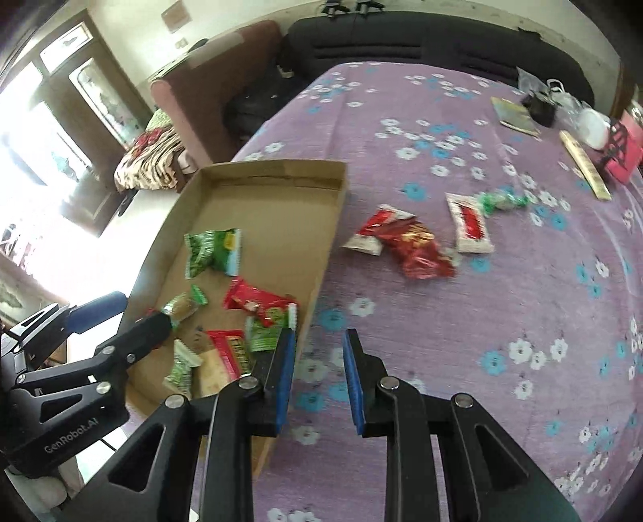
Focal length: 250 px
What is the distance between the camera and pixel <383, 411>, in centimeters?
6.9 cm.

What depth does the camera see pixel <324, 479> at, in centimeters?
14.3 cm.

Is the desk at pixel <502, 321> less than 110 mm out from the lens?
No.

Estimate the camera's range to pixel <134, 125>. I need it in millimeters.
1905 mm.

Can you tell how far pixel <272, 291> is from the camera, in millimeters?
224 mm.

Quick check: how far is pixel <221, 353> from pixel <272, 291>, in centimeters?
7.4 cm.

